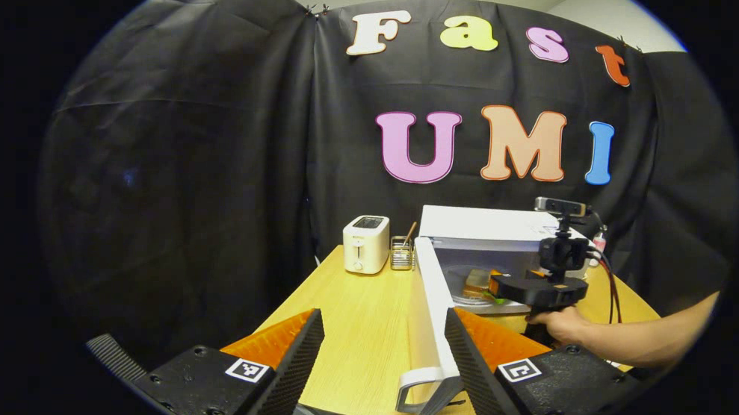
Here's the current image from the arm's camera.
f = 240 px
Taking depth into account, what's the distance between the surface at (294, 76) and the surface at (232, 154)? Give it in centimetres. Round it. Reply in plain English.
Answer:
Around 44 centimetres, point to point.
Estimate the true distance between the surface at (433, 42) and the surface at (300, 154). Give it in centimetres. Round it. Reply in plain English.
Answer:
That's roughly 71 centimetres.
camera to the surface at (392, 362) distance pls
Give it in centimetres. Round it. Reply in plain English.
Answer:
Roughly 36 centimetres.
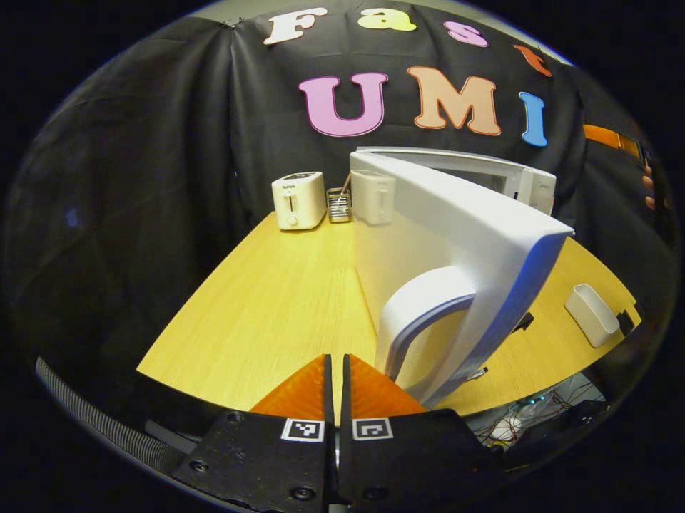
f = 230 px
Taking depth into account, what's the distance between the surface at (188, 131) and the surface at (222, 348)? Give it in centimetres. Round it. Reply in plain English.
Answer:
Around 68 centimetres, point to point.
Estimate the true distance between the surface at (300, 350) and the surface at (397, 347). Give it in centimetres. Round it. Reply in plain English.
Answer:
That's roughly 21 centimetres.
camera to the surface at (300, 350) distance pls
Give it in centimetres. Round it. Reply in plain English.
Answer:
Roughly 27 centimetres.
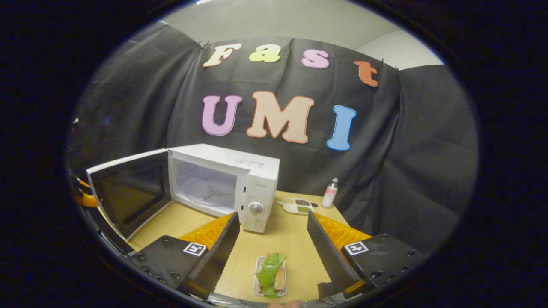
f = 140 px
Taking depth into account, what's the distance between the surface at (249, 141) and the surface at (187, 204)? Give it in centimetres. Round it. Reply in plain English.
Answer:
Around 53 centimetres, point to point.
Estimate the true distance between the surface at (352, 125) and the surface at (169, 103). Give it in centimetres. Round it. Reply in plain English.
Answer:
That's roughly 130 centimetres.
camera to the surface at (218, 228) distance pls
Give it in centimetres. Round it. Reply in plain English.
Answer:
Roughly 10 centimetres.
